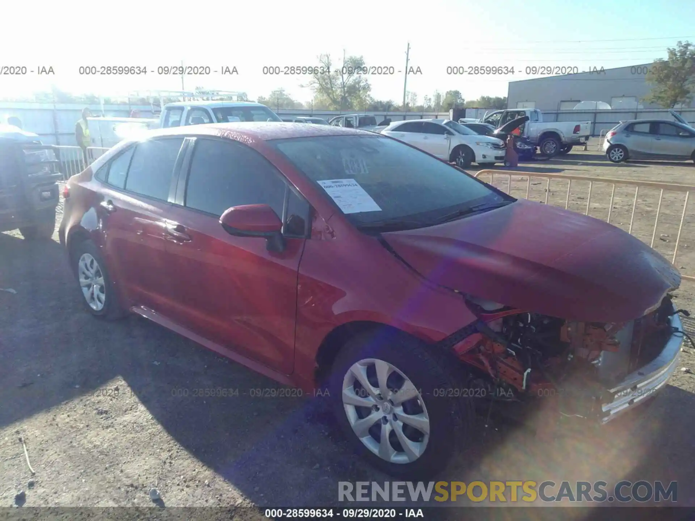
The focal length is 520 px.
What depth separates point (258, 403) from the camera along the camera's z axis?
11.2ft

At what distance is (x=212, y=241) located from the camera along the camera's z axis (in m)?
3.24

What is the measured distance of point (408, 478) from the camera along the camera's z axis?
265cm

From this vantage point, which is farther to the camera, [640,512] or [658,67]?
[658,67]

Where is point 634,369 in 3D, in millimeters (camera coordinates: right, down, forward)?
(1458, 556, 2646)

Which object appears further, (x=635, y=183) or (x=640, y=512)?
(x=635, y=183)

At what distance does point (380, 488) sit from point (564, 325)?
124cm

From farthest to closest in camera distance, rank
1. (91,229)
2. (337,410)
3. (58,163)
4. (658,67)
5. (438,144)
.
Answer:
(658,67), (438,144), (58,163), (91,229), (337,410)

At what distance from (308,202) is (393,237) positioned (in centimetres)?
52

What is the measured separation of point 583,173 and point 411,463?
15.6 meters

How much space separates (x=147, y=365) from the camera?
3.92 m

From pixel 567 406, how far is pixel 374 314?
0.95 metres

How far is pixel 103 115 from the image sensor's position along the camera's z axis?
821 inches

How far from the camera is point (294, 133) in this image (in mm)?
3502

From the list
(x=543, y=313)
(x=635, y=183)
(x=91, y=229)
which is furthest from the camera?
(x=635, y=183)

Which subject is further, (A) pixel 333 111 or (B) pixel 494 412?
(A) pixel 333 111

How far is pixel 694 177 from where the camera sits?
1470 centimetres

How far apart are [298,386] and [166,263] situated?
4.43ft

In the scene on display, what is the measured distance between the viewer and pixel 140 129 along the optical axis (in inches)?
544

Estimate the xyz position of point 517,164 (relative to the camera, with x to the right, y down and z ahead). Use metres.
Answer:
(5.71, -3.24, 17.53)

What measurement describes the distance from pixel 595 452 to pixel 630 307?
3.23ft

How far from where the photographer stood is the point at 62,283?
5.66 m

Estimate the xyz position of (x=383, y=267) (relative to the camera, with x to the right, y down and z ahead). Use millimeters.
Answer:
(178, 35, 2570)
